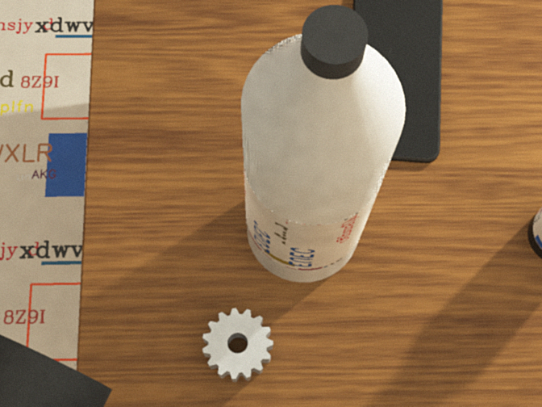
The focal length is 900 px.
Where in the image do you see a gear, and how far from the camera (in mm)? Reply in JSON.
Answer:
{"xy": [232, 331], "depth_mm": 655}

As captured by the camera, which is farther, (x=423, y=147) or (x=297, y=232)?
(x=423, y=147)

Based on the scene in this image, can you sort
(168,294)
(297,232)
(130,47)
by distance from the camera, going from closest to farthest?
(297,232), (168,294), (130,47)

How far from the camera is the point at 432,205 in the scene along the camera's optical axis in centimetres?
70.8

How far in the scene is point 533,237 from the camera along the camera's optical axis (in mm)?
688

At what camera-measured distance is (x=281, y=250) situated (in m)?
0.61

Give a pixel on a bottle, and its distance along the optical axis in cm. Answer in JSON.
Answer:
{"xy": [317, 144], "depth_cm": 44.9}

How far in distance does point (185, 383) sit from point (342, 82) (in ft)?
1.06

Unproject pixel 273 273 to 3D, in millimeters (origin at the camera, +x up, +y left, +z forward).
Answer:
(-53, -2, 687)

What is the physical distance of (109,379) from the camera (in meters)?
0.66

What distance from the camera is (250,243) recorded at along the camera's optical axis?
68.7 centimetres

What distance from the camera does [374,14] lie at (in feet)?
2.46

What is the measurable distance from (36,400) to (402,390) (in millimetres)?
354

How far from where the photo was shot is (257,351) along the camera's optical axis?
25.62 inches

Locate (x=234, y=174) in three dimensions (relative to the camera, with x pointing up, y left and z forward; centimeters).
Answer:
(2.3, 2.9, 71.4)

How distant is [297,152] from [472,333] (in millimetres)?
290

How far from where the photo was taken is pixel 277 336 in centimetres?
67.5

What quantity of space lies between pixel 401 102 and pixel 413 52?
0.28 m

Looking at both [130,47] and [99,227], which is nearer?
[99,227]
